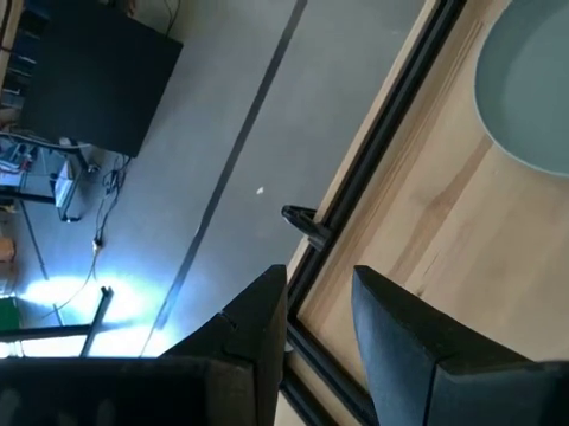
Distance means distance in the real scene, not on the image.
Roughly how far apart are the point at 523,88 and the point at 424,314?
341mm

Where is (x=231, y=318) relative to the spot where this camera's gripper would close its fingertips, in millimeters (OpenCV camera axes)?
(-21, 0, -38)

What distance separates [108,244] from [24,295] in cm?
224.2

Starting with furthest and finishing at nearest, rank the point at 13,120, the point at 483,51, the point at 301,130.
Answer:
the point at 13,120, the point at 301,130, the point at 483,51

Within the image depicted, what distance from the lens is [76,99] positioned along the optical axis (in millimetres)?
2417

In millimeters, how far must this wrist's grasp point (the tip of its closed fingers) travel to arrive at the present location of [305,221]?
340

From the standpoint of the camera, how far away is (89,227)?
3262 mm

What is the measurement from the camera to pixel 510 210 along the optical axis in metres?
0.329

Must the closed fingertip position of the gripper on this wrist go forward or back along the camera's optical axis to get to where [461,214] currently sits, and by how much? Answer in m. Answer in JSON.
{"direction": "forward", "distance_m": 0.248}

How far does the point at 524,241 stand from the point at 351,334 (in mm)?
197

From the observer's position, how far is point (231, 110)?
208.0cm

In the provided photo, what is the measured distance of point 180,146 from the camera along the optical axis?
239.8cm

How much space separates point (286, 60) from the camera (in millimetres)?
1837

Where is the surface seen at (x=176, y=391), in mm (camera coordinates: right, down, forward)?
(-10, 17, 35)

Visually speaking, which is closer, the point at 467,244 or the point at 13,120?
the point at 467,244

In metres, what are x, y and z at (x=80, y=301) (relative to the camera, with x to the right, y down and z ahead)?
(-1.730, 0.747, 3.243)

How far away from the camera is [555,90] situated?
1.036 feet

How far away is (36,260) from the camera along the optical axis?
4206mm

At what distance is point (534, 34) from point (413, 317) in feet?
1.210

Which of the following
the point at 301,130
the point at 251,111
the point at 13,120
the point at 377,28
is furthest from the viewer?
the point at 13,120

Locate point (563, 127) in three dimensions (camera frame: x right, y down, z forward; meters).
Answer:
(0.228, -0.070, 0.308)

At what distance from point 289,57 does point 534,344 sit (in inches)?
68.67

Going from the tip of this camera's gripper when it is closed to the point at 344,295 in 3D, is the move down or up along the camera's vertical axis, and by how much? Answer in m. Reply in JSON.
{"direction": "down", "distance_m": 0.074}

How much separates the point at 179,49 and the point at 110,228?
1.446 m

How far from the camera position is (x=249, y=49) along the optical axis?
80.57 inches

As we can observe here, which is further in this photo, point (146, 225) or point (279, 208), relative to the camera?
point (146, 225)

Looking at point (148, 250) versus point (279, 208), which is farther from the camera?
point (148, 250)
